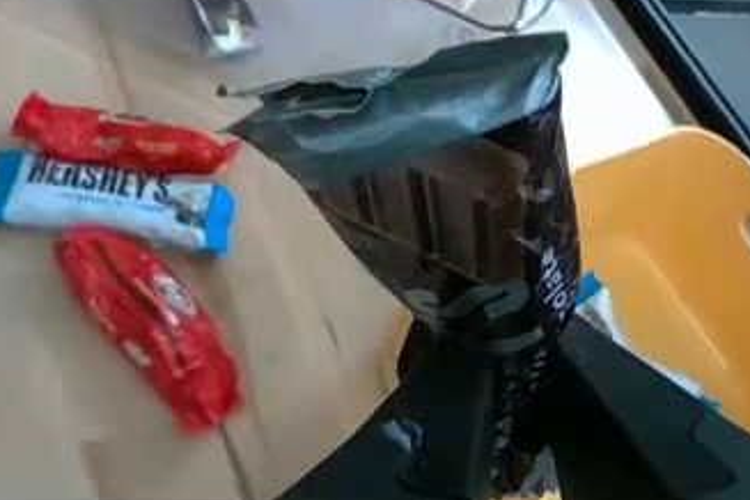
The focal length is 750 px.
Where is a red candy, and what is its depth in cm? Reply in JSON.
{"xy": [131, 292], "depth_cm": 26.9}
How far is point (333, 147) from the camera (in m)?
0.084
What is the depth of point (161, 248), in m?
0.297
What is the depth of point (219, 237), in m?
0.301
